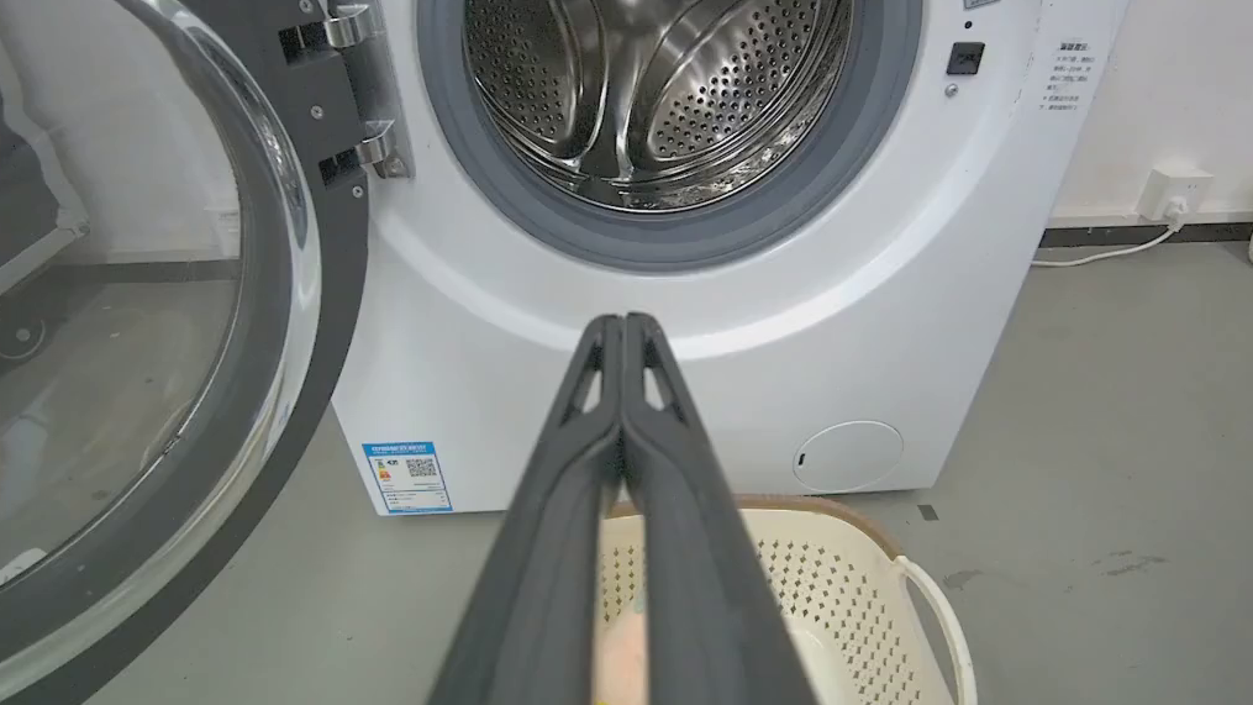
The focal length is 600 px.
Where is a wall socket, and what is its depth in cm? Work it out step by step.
Position in the image: (1178, 180)
Endpoints: (1161, 220), (1187, 163)
Size in the image = √((1187 − 1161)² + (220 − 163)²) = 63 px
True size ≈ 10.9 cm
Distance from the camera = focal length × true size / size in the image = 600 × 10.9 / 63 = 103.8 cm
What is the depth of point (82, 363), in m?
0.274
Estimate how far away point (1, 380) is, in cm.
24.4
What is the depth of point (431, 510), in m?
0.630
